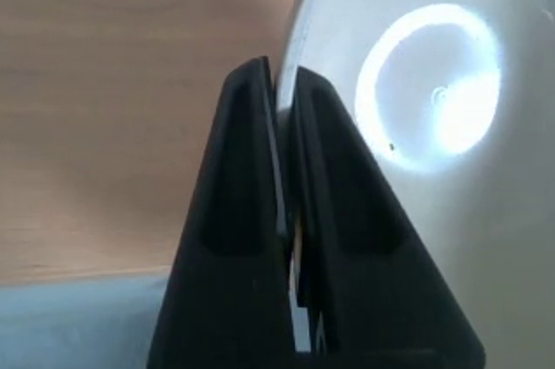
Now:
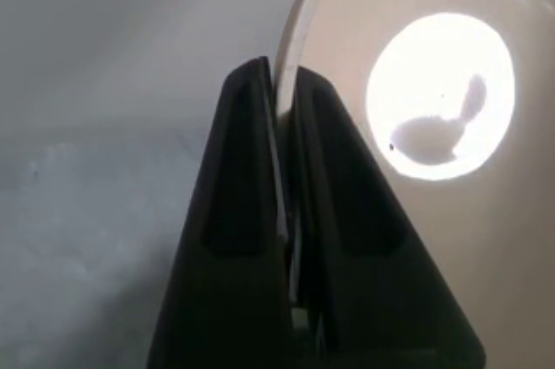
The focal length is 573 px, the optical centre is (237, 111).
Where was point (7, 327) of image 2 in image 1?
out of view
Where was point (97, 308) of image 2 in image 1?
out of view
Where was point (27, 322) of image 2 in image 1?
out of view
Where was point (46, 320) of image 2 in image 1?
out of view
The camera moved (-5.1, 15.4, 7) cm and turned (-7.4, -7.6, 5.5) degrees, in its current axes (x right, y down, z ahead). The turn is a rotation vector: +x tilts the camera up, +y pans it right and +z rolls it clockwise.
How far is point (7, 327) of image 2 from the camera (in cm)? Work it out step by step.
Match in image 1: out of view, so can't triangulate
Depth by eye ≈ 73.1 cm
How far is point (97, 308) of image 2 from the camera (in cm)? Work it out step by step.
Match in image 1: out of view, so can't triangulate
Depth by eye ≈ 76.0 cm
